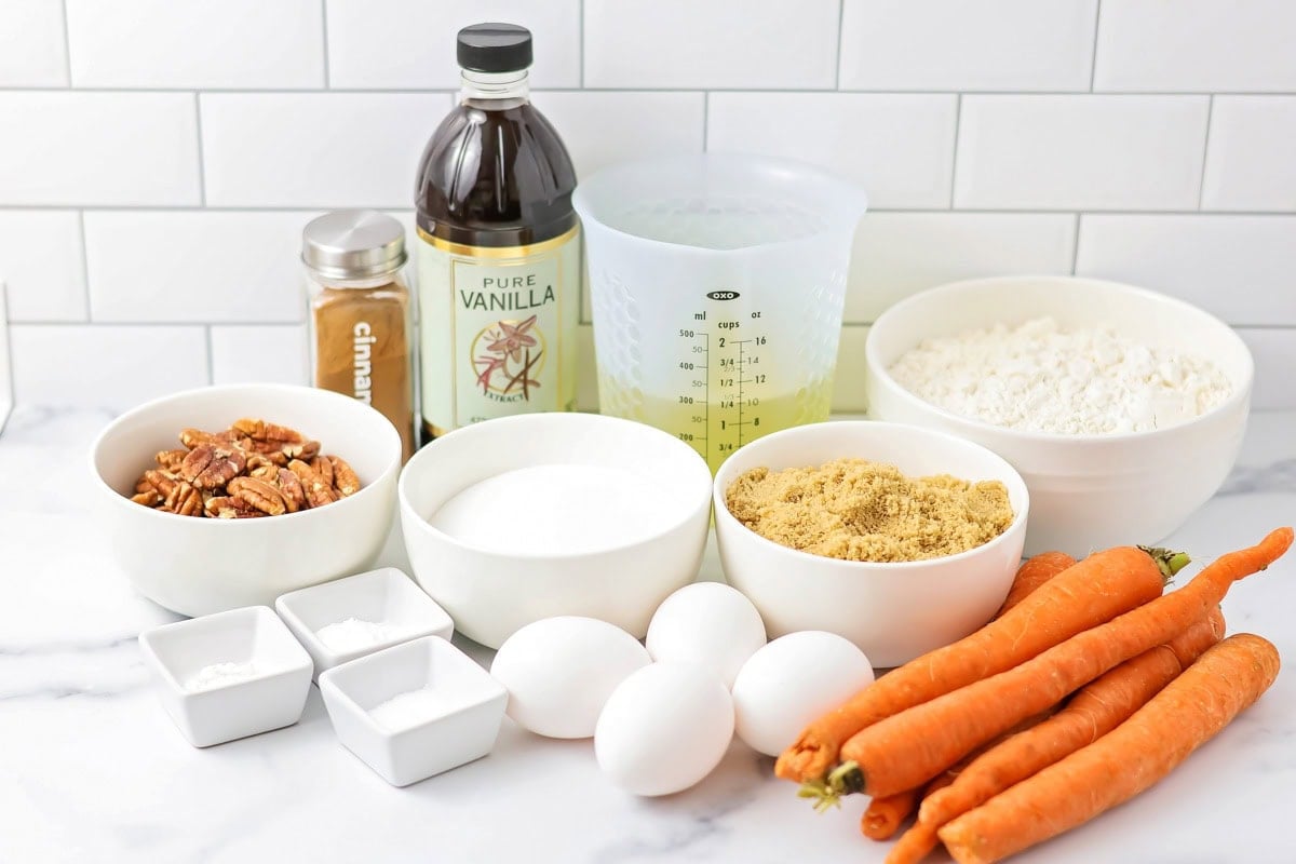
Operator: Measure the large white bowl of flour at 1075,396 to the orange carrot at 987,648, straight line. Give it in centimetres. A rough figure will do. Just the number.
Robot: 16
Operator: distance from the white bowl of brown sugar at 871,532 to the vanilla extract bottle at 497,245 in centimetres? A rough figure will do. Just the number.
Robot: 20
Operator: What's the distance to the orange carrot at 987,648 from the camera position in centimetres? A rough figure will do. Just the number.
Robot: 86
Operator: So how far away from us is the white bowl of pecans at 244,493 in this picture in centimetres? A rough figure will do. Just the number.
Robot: 91
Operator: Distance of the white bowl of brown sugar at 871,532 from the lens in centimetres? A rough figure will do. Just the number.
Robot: 90
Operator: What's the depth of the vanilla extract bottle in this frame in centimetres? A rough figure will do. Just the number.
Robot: 97
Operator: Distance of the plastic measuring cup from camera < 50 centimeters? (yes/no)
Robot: No.
